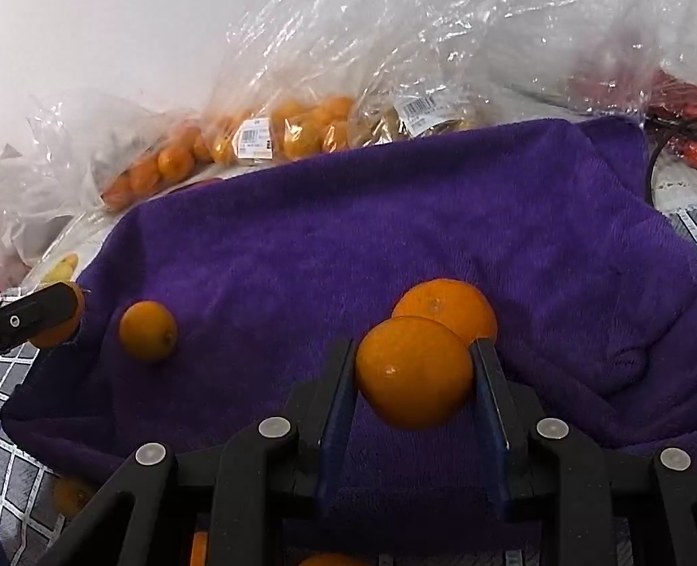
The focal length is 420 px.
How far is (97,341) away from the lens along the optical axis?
224mm

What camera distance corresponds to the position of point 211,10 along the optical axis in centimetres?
36.4

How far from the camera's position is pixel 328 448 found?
7.8 cm

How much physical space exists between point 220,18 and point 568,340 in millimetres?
445

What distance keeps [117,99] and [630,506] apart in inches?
18.42

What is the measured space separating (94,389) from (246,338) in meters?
0.10

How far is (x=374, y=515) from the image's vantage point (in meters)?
0.10

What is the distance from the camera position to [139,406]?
0.19m

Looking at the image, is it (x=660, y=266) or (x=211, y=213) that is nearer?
(x=660, y=266)

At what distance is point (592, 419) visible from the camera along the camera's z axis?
0.12 m

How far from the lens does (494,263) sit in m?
0.19

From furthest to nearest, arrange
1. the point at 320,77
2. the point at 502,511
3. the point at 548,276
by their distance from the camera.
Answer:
the point at 320,77 > the point at 548,276 > the point at 502,511

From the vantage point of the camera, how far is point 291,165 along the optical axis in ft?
0.87

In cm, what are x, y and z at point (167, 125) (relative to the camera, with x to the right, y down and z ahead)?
(-20.1, -16.2, 39.3)

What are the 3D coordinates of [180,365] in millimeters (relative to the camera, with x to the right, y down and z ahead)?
(-90, 45, 205)

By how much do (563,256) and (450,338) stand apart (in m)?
0.11

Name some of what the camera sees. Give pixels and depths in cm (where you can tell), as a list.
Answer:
- crumpled clear bags (540, 9)
- loose orange (148, 330): 20.0 cm

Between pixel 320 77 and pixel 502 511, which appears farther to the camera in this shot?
pixel 320 77
